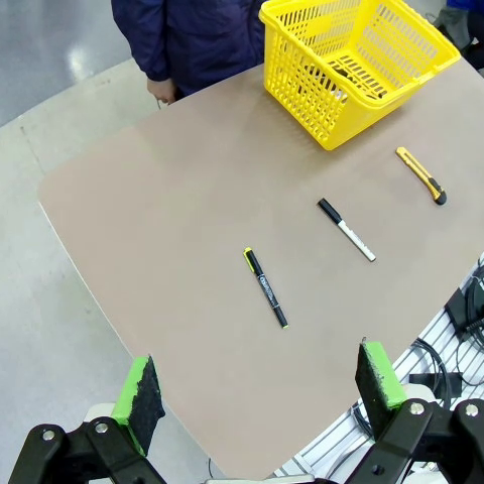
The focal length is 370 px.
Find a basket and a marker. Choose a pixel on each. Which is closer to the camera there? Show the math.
Basket: pixel (360, 56), depth: about 73.8 cm
Marker: pixel (347, 230), depth: about 59.3 cm
Compare the depths: 59.3 < 73.8
Closer to the camera: marker
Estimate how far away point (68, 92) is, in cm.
166.7
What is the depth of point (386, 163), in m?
0.661
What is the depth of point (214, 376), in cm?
49.7
